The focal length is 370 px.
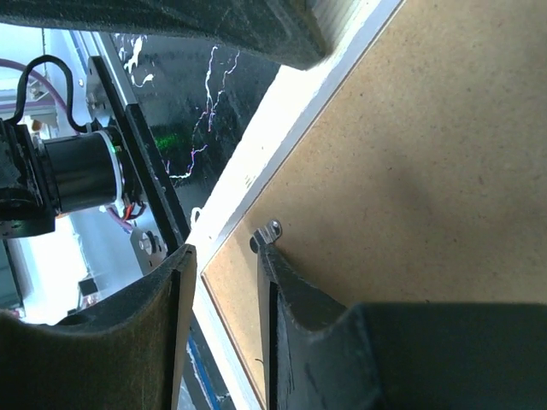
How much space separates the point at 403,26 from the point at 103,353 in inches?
3.52

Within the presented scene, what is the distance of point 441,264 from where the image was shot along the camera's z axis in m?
0.094

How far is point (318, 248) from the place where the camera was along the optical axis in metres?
0.129

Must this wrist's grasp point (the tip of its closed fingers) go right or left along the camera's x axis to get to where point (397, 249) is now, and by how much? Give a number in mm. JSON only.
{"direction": "right", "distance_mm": 53}

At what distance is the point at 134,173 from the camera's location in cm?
29.1

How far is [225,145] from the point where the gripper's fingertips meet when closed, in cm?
5.9

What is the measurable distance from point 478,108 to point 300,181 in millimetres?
60

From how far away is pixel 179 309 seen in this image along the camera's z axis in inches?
4.31

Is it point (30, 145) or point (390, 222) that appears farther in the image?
point (30, 145)

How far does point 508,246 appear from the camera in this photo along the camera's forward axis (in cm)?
8.1

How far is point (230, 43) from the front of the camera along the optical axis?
90 millimetres

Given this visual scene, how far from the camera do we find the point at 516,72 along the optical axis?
7.3cm

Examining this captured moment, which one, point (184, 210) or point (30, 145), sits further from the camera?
point (30, 145)

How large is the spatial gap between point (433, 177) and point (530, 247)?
0.024 meters

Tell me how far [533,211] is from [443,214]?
18 millimetres

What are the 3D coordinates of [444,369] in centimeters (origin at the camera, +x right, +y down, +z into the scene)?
(1.4, 1.4, 3.1)

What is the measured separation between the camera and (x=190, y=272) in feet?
0.430

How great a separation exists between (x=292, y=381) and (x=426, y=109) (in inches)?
2.58

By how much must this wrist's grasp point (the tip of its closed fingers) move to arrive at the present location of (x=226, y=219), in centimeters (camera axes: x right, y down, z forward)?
(-0.1, -1.3, 1.4)

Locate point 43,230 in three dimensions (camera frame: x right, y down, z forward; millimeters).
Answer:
(-180, 20, 274)

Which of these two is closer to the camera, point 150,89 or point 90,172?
point 150,89

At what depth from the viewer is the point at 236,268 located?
0.182 meters

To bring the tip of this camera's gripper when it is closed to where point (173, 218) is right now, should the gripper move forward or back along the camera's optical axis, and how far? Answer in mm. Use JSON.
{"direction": "forward", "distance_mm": 116}

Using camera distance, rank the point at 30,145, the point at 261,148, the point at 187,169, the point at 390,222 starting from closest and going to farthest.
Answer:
1. the point at 390,222
2. the point at 261,148
3. the point at 187,169
4. the point at 30,145

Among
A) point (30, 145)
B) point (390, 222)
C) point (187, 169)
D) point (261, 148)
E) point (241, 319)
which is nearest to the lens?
point (390, 222)

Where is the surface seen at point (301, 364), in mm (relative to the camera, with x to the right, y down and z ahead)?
(4, 23, 54)

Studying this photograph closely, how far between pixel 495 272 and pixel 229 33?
81mm
